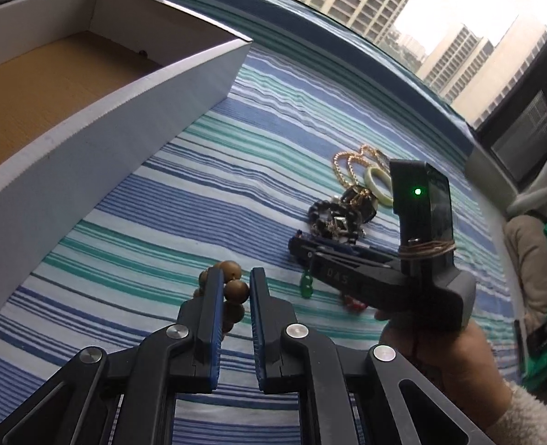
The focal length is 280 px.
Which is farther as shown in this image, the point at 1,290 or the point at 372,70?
the point at 372,70

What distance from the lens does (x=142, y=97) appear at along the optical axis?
17.6 cm

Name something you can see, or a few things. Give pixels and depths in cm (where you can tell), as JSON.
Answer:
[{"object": "box", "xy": [61, 156], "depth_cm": 12.7}, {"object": "wooden bead bracelet", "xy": [231, 290]}]

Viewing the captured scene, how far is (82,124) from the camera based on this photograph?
0.132 meters

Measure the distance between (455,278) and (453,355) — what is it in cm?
5.2

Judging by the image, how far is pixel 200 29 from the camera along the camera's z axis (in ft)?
0.997

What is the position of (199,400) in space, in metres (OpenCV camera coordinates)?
(-0.049, 0.132, 0.175)

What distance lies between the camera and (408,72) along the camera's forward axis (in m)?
0.740

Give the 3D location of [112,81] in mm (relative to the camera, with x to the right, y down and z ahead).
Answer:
(-204, -183, 292)

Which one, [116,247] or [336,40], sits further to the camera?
[336,40]

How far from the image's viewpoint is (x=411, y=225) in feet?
0.630

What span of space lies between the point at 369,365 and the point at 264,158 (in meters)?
0.306

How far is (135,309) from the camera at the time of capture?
18.8 centimetres

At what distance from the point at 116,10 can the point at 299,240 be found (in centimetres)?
43.3

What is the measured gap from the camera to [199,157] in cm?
30.1

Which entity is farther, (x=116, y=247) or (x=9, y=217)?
(x=116, y=247)

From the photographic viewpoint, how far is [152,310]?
0.193 meters

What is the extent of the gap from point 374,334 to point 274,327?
25.1 cm
